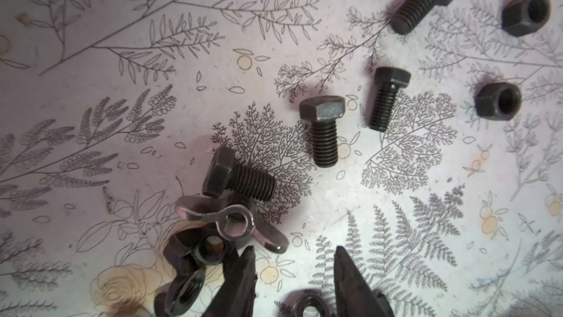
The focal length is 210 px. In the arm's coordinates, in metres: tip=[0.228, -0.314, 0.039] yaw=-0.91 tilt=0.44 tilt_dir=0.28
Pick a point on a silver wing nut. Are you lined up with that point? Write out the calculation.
Silver wing nut: pixel (231, 222)
Going straight down, the gripper lands at: (288, 239)
Gap right in the image ≈ -0.028 m
Gap up in the image ≈ 0.009 m
Image right, in the arm's axes = (cos(yaw), sin(yaw)) = (cos(-0.91), sin(-0.91)) = (0.614, -0.790)
Image up, in the arm's axes = (-sin(yaw), cos(yaw)) = (0.790, 0.614)
Move = gap right * image right + gap up * image up = -0.028 * (0.614, -0.790) + 0.009 * (0.790, 0.614) = (-0.010, 0.028) m
New position = tip + move = (0.228, -0.314) + (-0.010, 0.028) = (0.218, -0.286) m
Distance to move = sqrt((-0.010)^2 + 0.028^2) = 0.030 m
Lined up (within 0.02 m)? 0.030 >= 0.02, so no
